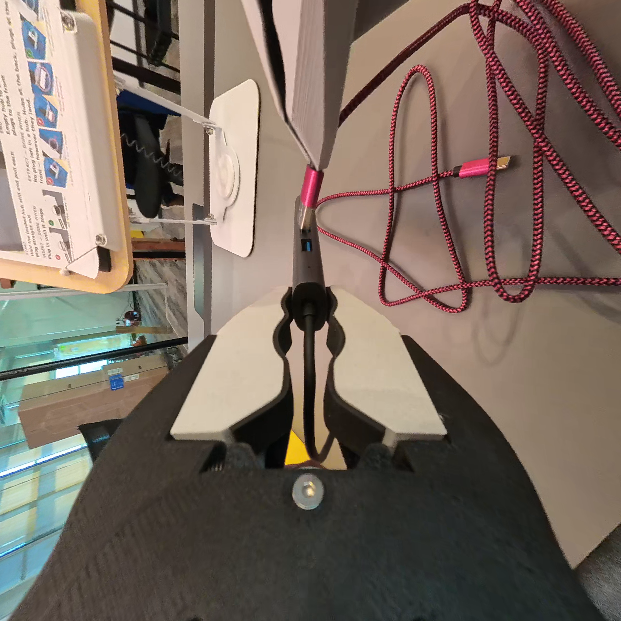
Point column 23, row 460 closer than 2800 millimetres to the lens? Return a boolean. false
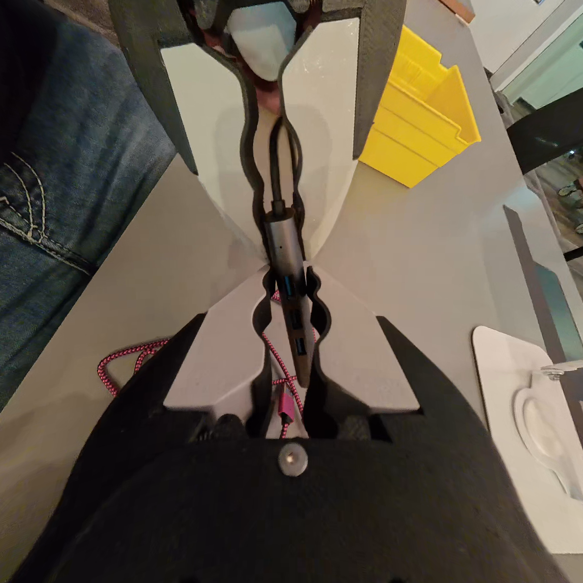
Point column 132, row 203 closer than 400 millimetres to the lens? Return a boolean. true
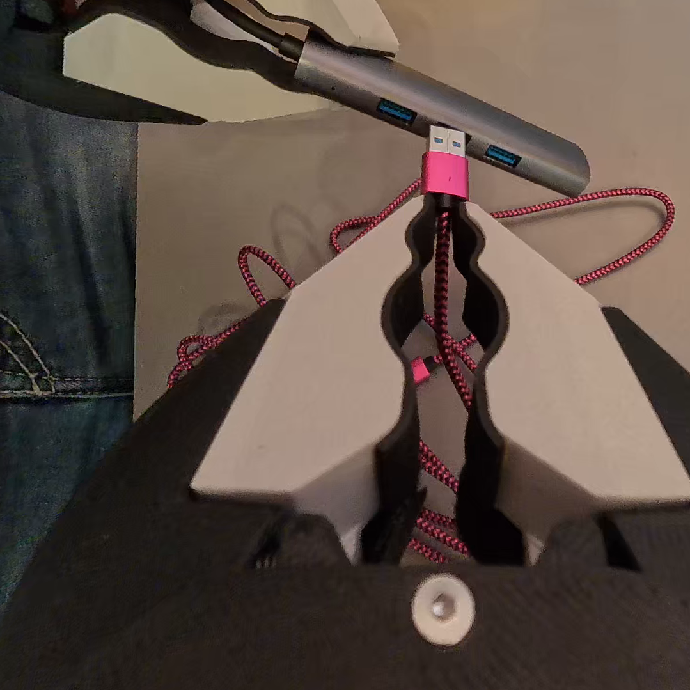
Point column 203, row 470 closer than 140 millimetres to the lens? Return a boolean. true
